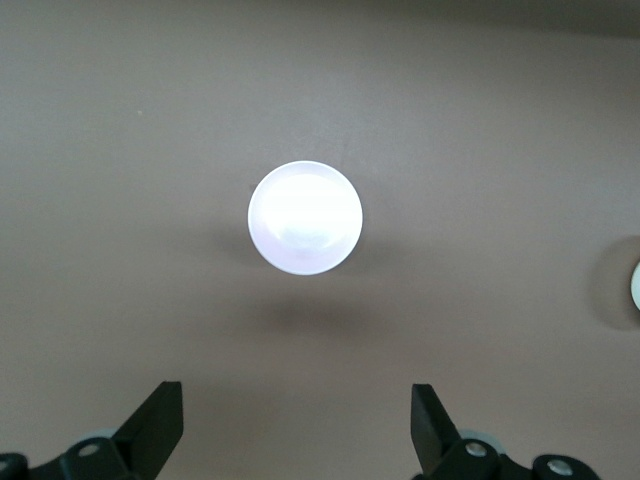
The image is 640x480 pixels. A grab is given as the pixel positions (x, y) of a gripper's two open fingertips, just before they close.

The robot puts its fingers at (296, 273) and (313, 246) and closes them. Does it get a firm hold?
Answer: No

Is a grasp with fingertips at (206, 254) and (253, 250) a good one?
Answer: No

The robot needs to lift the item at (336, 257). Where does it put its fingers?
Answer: [[241, 210], [295, 211]]

